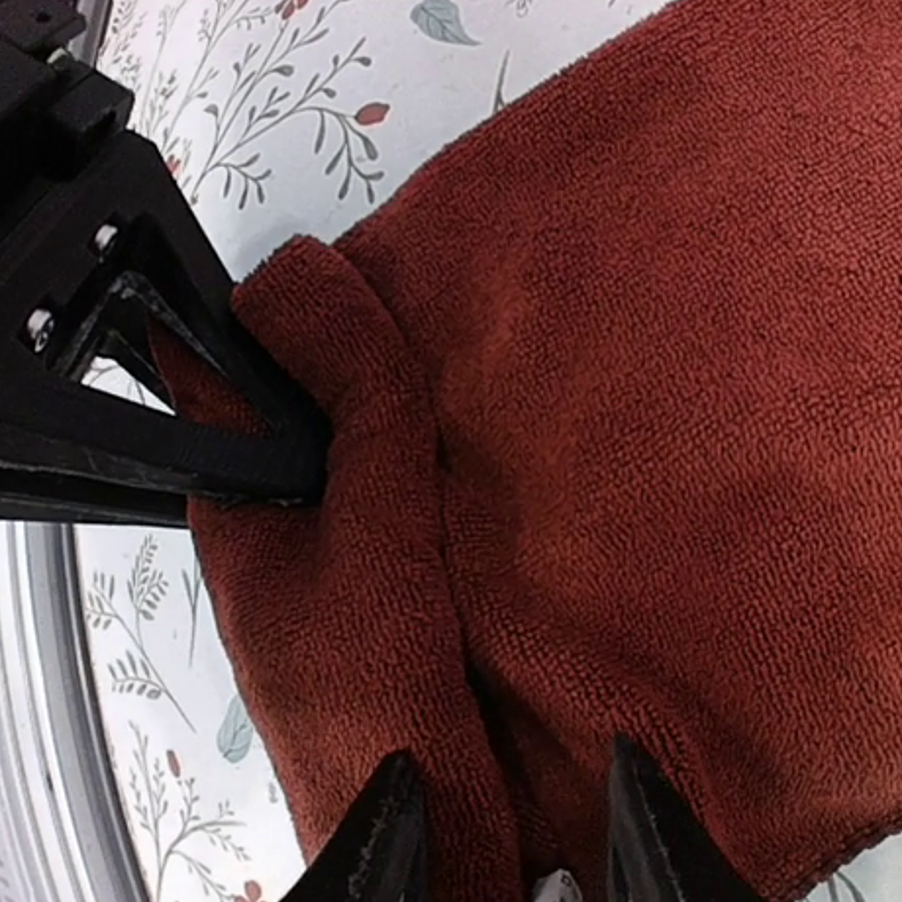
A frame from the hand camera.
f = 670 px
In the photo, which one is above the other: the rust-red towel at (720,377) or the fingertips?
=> the rust-red towel at (720,377)
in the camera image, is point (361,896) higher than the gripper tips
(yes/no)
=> no
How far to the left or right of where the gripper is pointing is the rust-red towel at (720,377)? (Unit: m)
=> right: 0.032
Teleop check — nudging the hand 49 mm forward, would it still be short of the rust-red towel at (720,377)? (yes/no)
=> no
